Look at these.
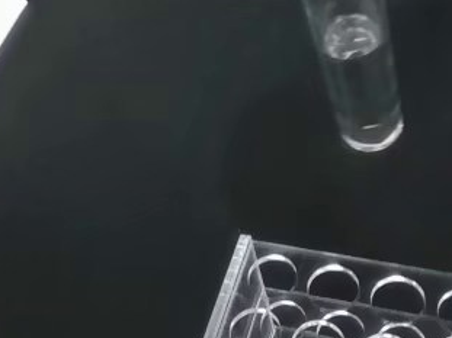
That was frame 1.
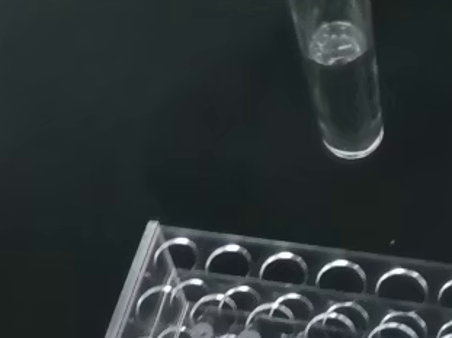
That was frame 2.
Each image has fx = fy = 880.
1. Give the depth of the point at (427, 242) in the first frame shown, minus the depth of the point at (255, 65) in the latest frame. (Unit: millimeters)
-132 millimeters.
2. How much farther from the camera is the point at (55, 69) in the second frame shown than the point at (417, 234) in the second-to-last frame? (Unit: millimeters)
156 millimeters.
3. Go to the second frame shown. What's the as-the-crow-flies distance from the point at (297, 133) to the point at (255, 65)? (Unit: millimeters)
70 millimeters.
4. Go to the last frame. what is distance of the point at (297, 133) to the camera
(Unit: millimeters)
559 millimeters.
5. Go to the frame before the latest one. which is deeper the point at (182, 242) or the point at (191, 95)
The point at (191, 95).
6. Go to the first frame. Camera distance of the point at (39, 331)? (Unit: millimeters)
472 millimeters.
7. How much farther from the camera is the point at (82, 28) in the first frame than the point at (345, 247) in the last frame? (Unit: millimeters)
134 millimeters.
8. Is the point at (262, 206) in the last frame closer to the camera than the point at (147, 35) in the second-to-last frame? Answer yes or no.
Yes.
